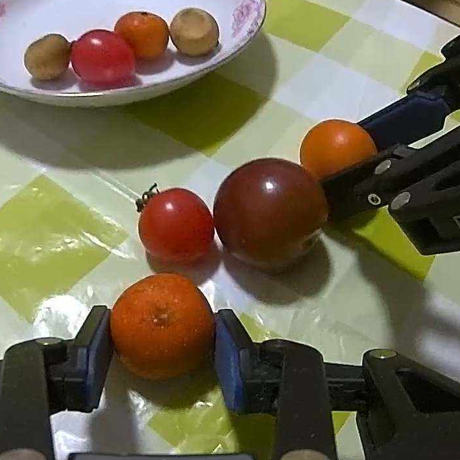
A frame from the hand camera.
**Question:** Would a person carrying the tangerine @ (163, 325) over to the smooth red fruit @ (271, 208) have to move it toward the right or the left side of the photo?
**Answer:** right

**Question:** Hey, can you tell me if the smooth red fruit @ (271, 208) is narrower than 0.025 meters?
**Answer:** no

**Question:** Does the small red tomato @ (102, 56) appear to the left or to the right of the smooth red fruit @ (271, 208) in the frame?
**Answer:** left

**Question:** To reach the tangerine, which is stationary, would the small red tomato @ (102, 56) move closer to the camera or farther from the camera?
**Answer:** closer

